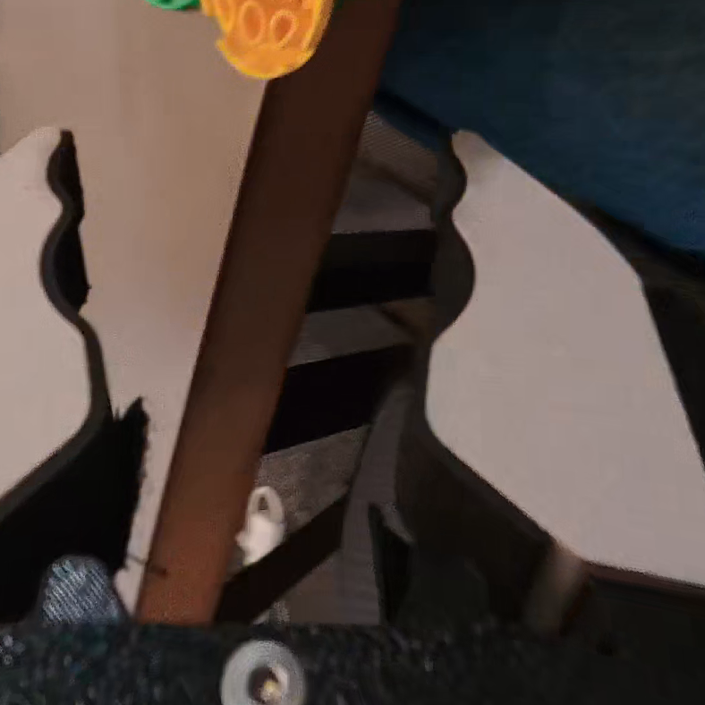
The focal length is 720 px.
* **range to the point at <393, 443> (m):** 0.278
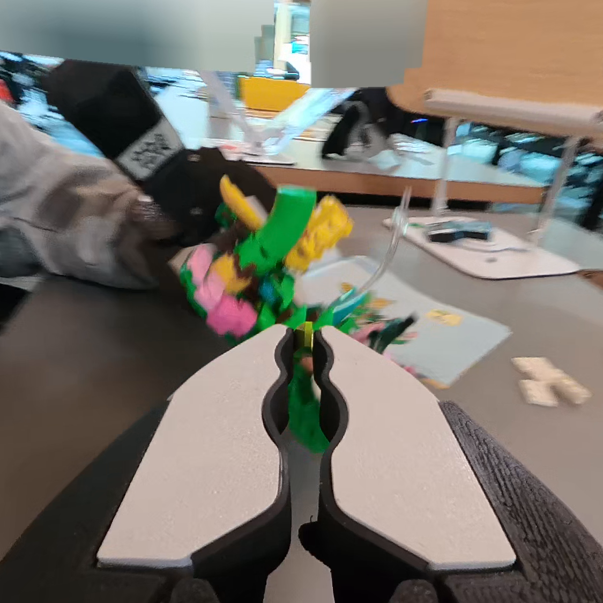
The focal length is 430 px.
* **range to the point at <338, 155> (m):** 0.888
